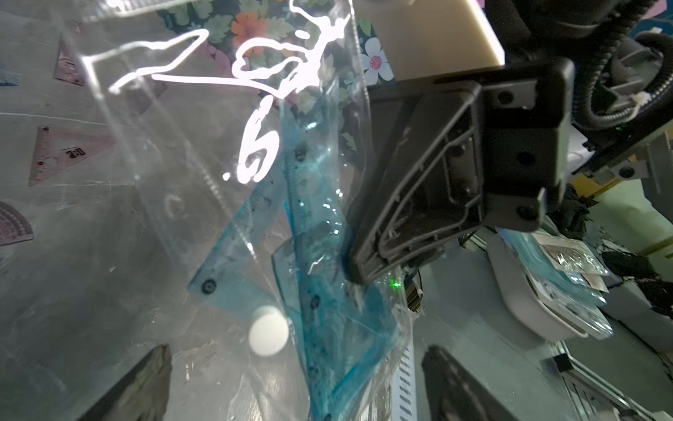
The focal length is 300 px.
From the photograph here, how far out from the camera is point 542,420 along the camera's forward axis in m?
0.504

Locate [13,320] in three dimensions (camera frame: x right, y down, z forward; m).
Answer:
(-0.244, 0.078, 0.200)

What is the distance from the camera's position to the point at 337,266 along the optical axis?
11.0 cm

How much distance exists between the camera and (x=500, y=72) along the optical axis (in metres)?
0.125

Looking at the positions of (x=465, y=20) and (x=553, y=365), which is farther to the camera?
(x=553, y=365)

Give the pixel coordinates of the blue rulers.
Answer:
(320,293)

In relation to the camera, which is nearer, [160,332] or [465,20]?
[465,20]

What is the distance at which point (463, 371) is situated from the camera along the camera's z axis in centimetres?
8.6

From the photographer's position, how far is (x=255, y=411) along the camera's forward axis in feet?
0.896

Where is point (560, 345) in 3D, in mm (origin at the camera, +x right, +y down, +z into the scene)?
(466, 264, 697)

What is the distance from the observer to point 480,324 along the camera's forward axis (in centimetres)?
56.5

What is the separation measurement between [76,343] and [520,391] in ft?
1.961

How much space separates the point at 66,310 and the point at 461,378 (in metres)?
0.291

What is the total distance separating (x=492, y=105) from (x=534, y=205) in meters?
0.044

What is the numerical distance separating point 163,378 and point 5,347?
0.216 m

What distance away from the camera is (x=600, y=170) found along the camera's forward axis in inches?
15.28

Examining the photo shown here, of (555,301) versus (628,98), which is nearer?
(628,98)

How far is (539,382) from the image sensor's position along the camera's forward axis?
0.563m
